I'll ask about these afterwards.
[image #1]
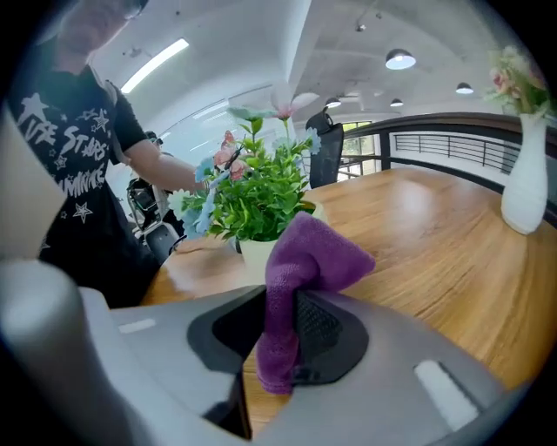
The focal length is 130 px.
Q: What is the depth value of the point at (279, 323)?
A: 0.087 m
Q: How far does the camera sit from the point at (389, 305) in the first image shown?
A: 0.093 m
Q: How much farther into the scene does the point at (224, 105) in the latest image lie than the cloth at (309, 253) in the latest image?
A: 1.907 m
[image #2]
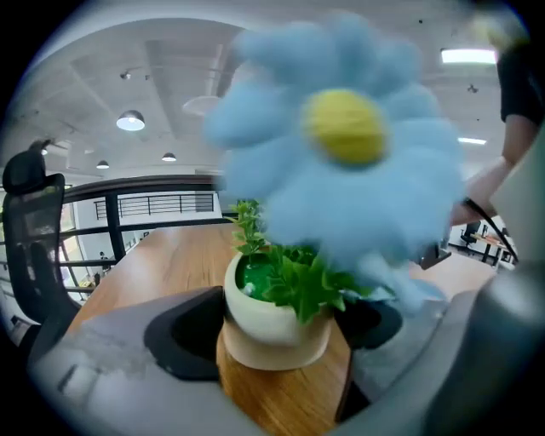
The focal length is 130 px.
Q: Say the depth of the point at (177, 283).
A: 0.170 m
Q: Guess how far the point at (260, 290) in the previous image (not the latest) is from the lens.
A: 0.088 m
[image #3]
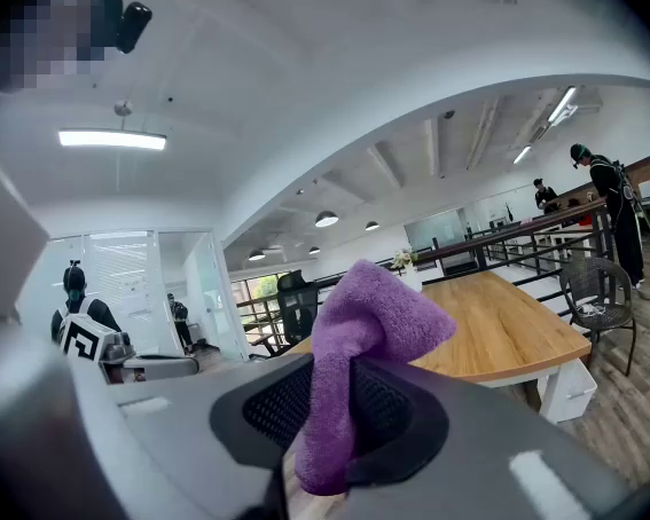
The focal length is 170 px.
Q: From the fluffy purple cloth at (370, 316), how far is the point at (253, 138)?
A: 3.194 m
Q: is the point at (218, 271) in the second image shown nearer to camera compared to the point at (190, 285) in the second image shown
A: no
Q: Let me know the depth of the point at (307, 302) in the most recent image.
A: 1.582 m
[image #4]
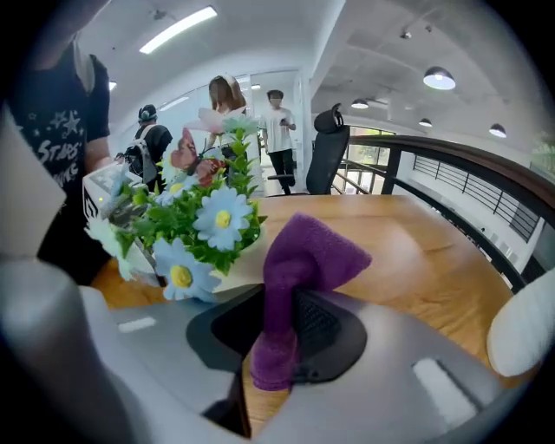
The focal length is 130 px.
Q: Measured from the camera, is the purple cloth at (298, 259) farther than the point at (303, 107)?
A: no
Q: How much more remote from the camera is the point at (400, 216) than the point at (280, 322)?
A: 0.176 m
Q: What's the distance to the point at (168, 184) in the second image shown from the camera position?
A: 0.487 m
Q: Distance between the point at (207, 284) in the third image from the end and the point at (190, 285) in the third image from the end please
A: 0.028 m
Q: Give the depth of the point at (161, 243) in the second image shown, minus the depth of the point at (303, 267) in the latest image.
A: 0.202 m
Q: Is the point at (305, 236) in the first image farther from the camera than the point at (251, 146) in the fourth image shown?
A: no
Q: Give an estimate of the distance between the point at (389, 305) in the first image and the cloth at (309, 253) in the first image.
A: 0.103 m
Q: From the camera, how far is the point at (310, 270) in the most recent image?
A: 0.099 m
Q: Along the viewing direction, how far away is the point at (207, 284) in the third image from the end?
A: 0.181 m
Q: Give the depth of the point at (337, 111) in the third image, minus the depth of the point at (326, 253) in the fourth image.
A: 1.416 m
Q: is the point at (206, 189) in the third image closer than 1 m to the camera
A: no
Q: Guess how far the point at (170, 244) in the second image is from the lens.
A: 0.304 m
